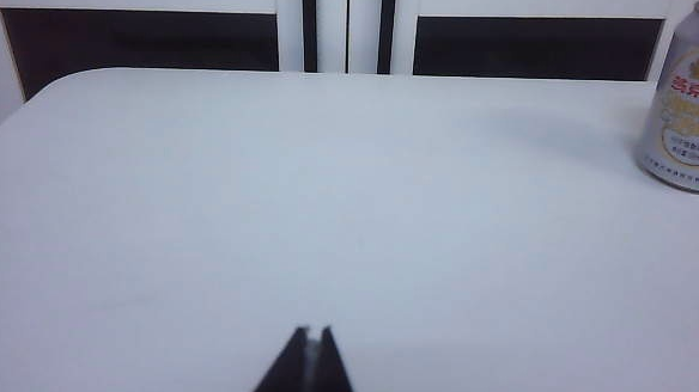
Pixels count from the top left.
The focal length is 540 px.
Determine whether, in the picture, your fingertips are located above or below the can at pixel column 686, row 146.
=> below
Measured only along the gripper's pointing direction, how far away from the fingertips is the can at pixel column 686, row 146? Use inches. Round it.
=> 9 inches
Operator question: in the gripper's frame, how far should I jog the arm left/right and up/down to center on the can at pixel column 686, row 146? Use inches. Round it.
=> 8 inches to the right and 4 inches down
